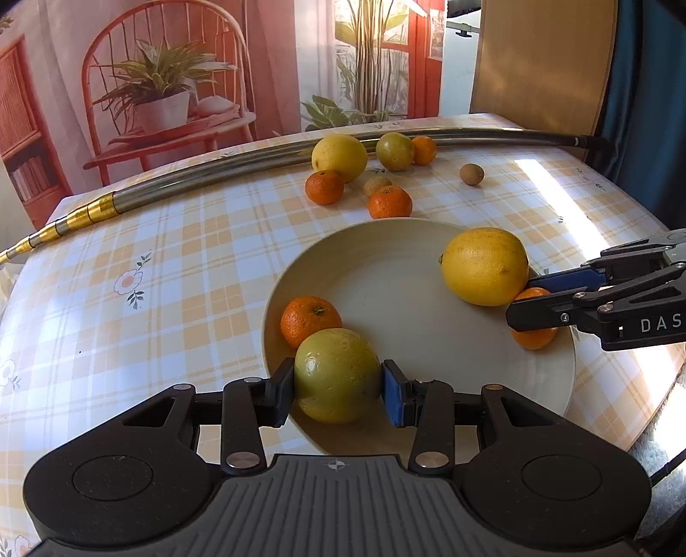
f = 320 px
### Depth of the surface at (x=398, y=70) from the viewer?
In camera coordinates, the surface at (x=398, y=70) has a depth of 673 mm.

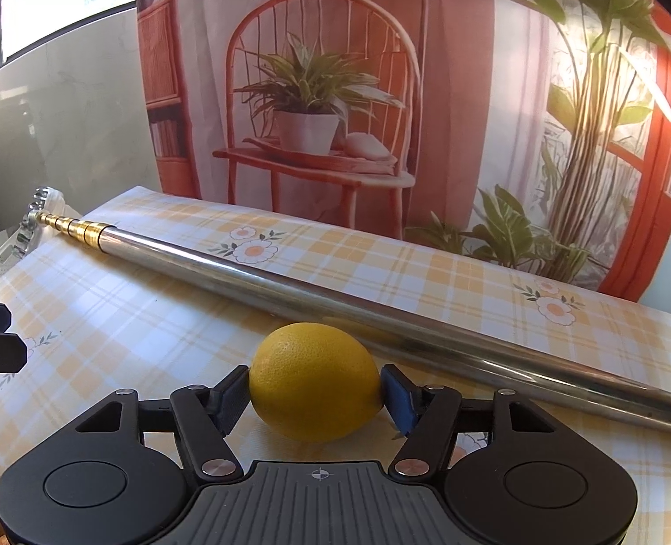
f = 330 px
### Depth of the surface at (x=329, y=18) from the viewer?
In camera coordinates, the surface at (x=329, y=18) has a depth of 453 mm.

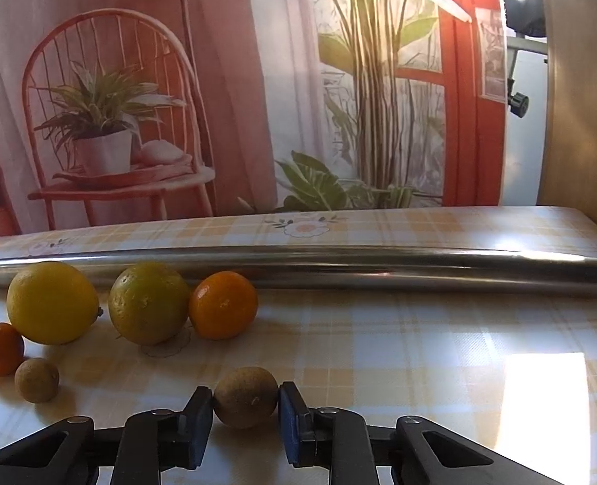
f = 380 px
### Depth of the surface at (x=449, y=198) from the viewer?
In camera coordinates, the surface at (x=449, y=198) has a depth of 613 mm.

